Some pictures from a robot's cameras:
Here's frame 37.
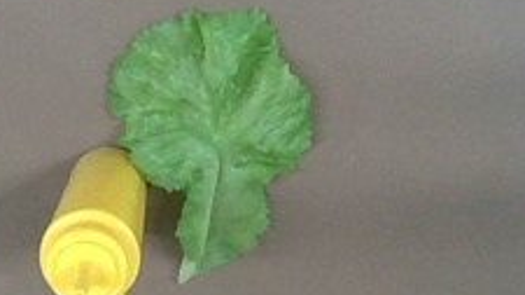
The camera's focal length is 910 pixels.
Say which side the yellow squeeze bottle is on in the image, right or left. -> Left
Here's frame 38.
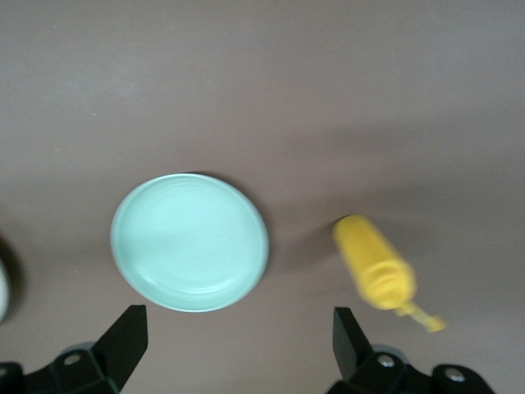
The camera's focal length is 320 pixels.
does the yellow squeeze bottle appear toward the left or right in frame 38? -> Right
